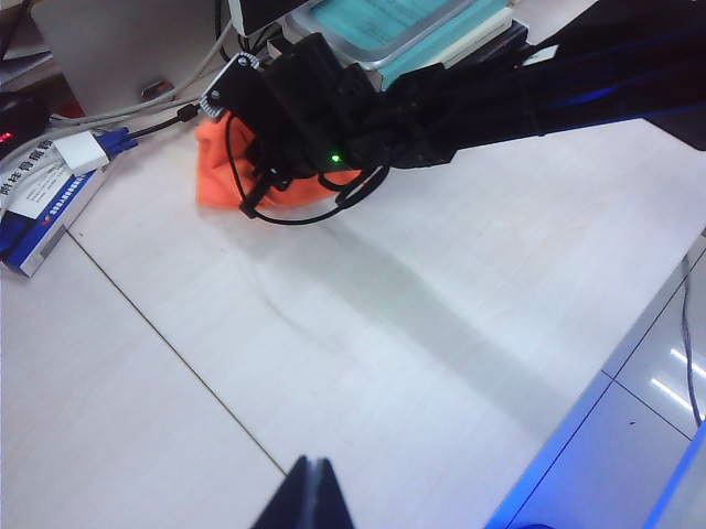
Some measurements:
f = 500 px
pixel x=81, y=396 depth from viewpoint = 17.8 inches.
depth at pixel x=164, y=235 = 21.4 inches.
pixel x=414, y=368 depth from viewpoint = 19.0 inches.
nearer the camera, pixel x=674, y=509 or pixel x=451, y=58 = Pixel x=674, y=509.
distance camera to pixel x=351, y=56 = 21.8 inches.
depth of pixel x=47, y=87 = 22.8 inches.
